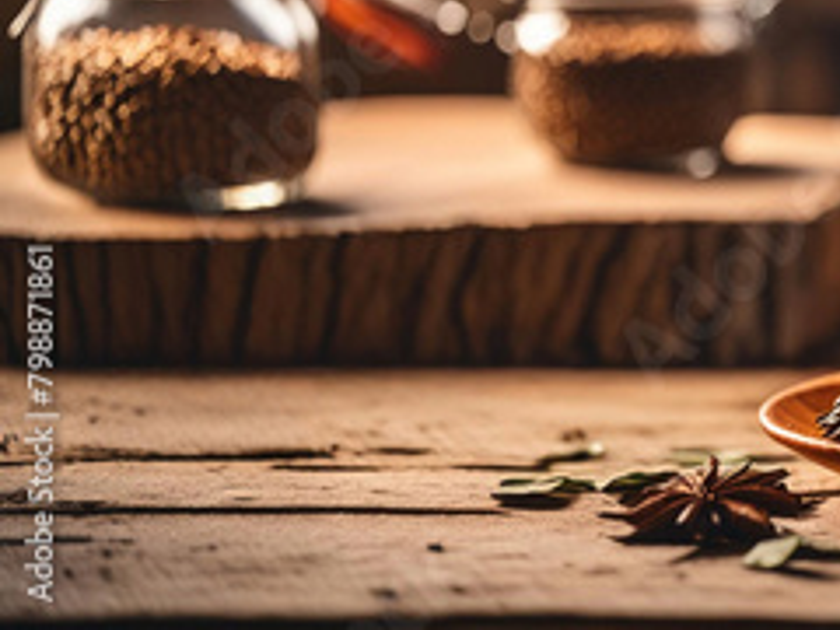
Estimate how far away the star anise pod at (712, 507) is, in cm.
98.2
